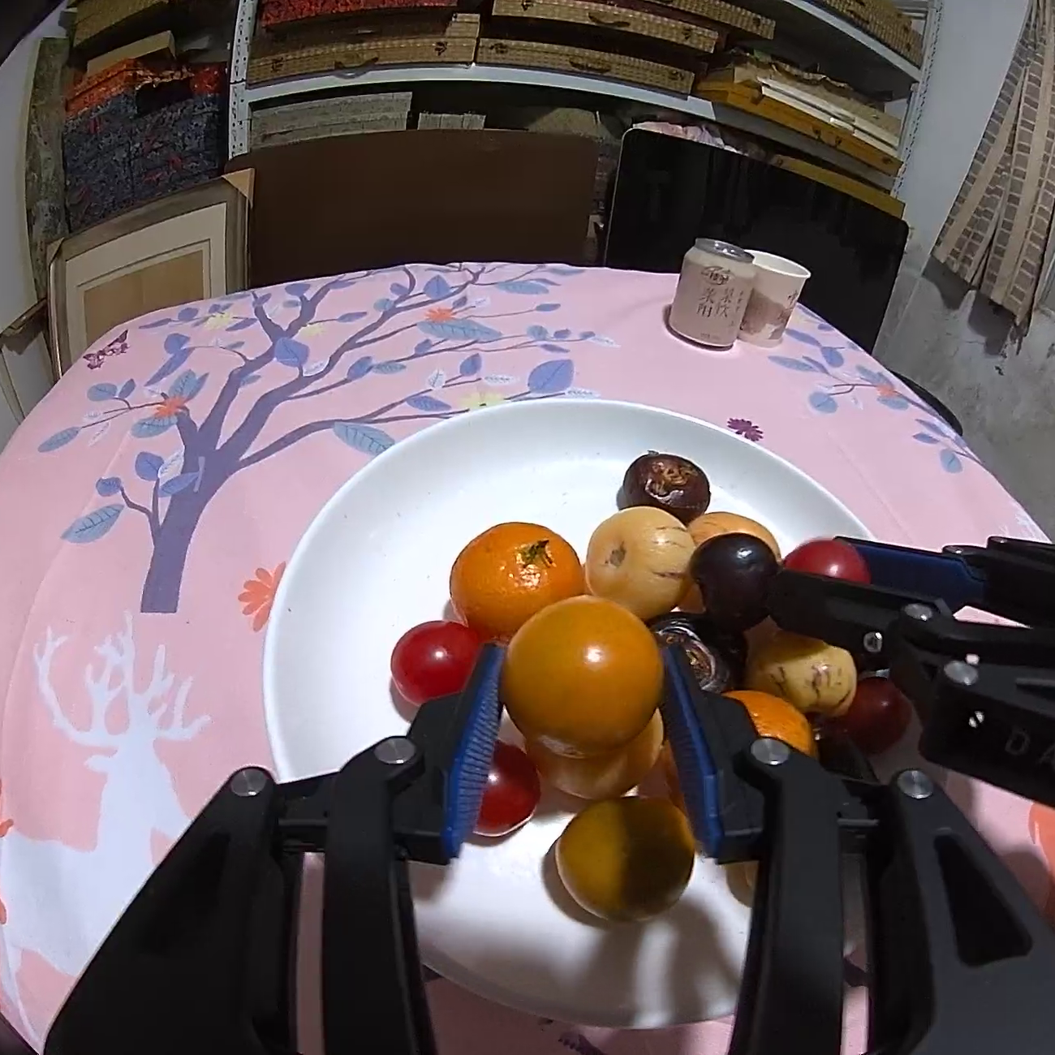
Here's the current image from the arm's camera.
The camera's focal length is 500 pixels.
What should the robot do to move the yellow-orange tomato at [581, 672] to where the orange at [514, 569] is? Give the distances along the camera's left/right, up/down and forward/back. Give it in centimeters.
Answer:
2 left / 2 up / 6 forward
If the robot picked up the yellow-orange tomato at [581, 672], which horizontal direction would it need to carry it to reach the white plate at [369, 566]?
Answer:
left
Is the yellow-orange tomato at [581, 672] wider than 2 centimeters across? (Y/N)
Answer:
Y
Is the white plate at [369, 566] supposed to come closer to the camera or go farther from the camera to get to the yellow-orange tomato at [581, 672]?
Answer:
closer
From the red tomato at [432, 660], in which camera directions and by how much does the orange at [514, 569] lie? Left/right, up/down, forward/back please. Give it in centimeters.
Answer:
2 right / 3 up / 2 forward
